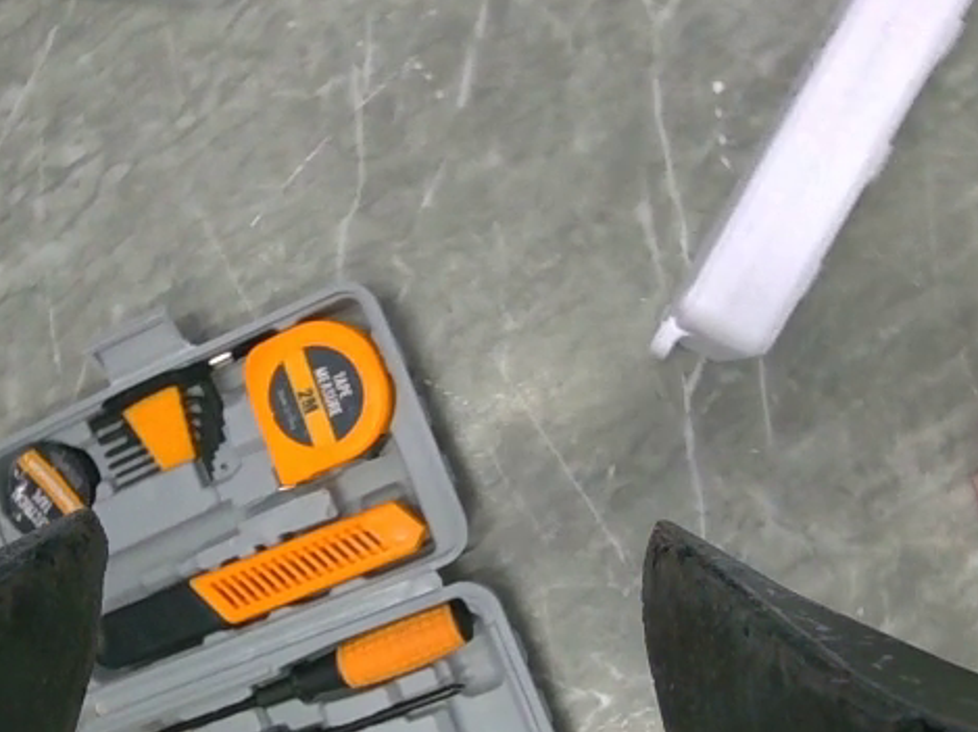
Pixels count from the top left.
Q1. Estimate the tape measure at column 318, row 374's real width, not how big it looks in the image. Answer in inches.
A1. 2.2

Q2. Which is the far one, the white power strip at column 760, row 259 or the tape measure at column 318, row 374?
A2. tape measure

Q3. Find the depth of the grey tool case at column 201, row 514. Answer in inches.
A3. 15.4

